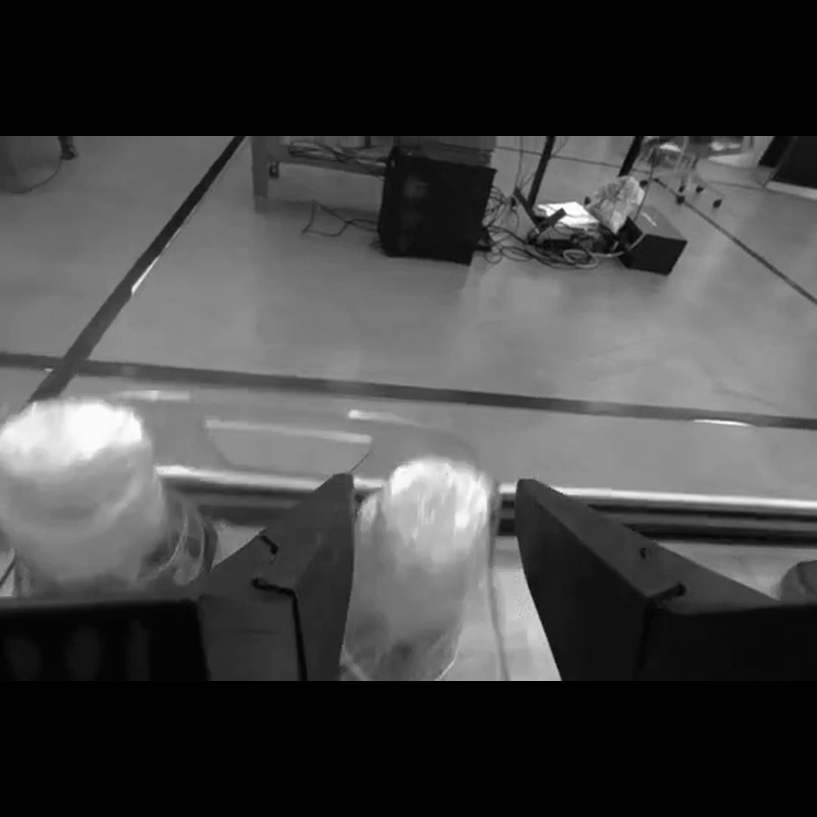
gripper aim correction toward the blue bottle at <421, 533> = 0.005 m left, then 0.004 m down.
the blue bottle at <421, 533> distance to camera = 0.105 m.
